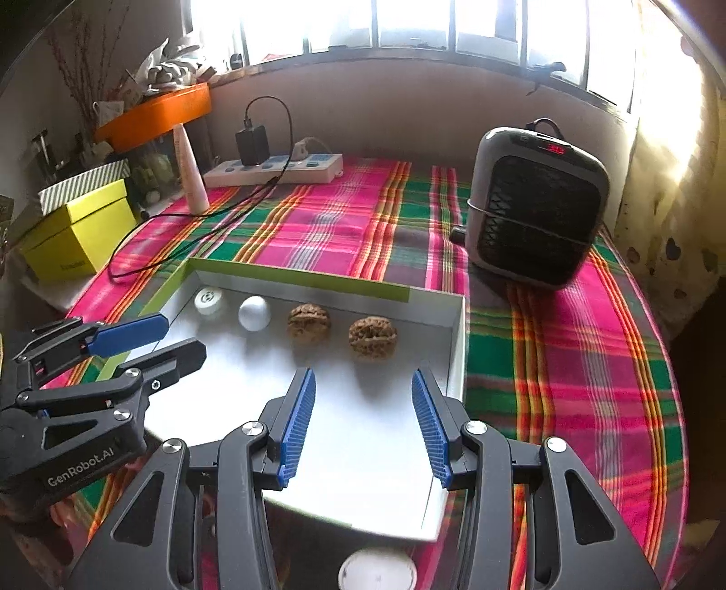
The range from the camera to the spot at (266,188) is 15.4in.
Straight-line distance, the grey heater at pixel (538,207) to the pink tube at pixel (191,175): 16.5in.
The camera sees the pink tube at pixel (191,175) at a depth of 12.4in.
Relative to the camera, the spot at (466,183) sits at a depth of 15.1in.
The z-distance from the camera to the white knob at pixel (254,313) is 7.6in.
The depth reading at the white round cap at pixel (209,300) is 8.1in.
